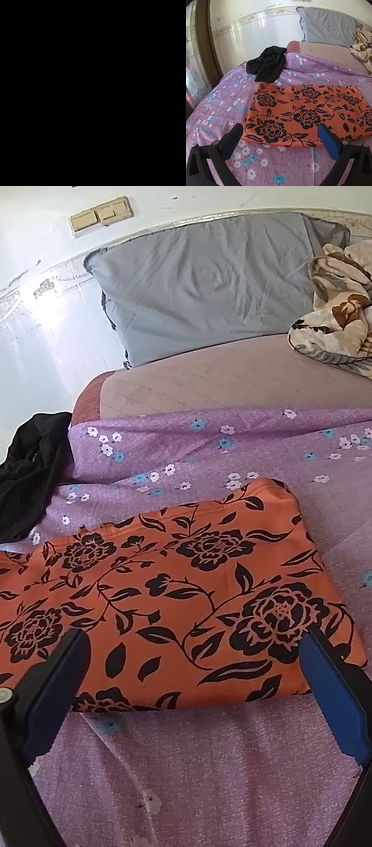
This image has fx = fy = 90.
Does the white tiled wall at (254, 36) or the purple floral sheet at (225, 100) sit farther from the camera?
Looks like the white tiled wall.

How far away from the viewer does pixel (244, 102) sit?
Roughly 0.354 metres from the viewpoint.

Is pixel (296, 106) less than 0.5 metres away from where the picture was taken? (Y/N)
Y

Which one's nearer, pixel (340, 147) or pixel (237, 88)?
Pretty sure it's pixel (340, 147).

